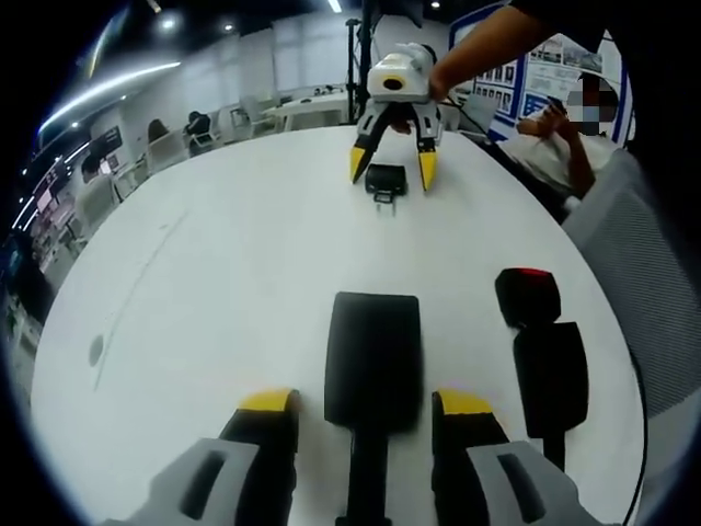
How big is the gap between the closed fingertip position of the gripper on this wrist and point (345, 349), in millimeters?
27

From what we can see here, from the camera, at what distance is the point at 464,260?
199mm

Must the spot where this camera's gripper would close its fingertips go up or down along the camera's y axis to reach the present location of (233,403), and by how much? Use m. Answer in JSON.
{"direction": "down", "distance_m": 0.019}

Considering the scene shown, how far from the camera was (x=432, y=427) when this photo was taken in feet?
0.344

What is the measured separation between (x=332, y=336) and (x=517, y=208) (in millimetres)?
315

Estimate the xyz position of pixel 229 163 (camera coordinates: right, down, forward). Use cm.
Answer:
(-30.1, -27.2, 41.8)

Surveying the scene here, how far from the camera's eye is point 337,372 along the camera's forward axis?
0.110m

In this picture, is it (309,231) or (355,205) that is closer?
(309,231)

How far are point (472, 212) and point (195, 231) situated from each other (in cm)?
35.5

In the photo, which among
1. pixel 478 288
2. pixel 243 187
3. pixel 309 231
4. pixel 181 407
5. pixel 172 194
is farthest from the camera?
pixel 172 194

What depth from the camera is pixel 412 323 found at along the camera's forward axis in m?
0.127

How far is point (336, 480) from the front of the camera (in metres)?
0.092

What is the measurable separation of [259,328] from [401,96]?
0.996 feet

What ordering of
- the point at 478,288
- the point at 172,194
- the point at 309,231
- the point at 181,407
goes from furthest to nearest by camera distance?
the point at 172,194
the point at 309,231
the point at 478,288
the point at 181,407

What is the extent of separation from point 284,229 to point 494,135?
8.276 feet

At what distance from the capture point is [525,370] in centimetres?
11.8

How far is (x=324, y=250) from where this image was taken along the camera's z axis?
209mm

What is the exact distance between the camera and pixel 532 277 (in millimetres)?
142

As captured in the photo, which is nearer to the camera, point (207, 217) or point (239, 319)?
point (239, 319)

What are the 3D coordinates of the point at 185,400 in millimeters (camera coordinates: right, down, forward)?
(-124, 84, 114)

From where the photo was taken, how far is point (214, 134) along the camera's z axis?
2993mm

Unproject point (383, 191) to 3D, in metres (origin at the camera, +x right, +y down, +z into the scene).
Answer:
(0.028, -0.109, 0.262)

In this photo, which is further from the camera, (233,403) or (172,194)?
(172,194)

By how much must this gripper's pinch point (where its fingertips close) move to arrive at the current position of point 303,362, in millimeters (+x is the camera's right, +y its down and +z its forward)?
(-40, -7, 25)

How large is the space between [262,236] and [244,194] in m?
0.128

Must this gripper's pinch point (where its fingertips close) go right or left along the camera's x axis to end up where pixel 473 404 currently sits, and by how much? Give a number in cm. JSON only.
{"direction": "right", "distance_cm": 4.7}

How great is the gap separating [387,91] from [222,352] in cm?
32.9
